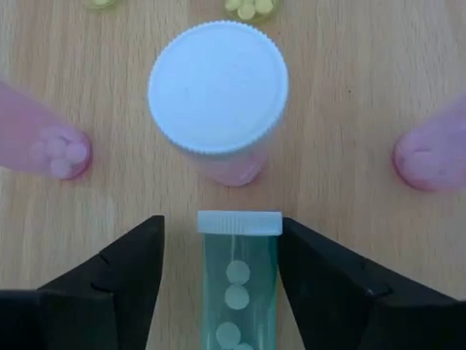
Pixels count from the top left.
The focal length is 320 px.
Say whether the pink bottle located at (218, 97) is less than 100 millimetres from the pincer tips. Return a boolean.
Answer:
true
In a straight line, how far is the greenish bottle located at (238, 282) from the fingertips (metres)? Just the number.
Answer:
0.021
